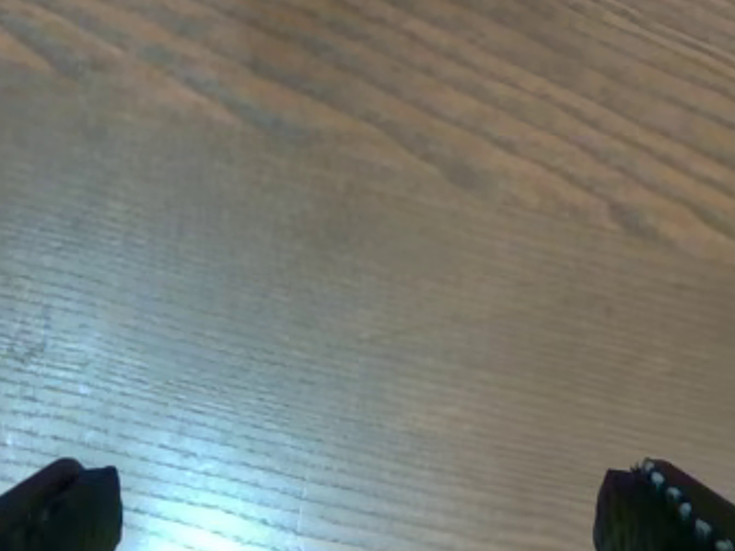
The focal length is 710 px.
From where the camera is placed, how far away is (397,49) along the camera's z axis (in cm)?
29.0

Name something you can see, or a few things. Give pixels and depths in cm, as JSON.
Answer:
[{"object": "bare wooden table", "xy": [313, 184], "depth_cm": 29.3}]

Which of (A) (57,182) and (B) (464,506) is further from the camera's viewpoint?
(B) (464,506)

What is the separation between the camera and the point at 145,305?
0.287m

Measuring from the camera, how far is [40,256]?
0.275 meters

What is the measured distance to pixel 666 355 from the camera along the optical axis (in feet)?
1.123

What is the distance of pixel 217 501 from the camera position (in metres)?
0.308

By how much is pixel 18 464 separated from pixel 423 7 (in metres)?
0.249

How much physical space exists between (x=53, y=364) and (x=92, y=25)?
133 millimetres

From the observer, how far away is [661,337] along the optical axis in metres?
0.340

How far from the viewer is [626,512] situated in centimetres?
9.8

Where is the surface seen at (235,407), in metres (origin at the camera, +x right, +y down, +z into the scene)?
(-0.056, 0.056, 0.302)

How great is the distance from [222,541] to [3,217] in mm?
162

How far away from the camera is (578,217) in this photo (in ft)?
1.051

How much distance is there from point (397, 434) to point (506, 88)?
0.159 meters

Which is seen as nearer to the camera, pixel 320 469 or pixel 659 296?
pixel 320 469

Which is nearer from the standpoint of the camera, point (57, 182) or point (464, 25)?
point (57, 182)

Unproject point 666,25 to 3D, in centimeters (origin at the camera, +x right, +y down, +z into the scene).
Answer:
(13.4, -11.2, 31.4)
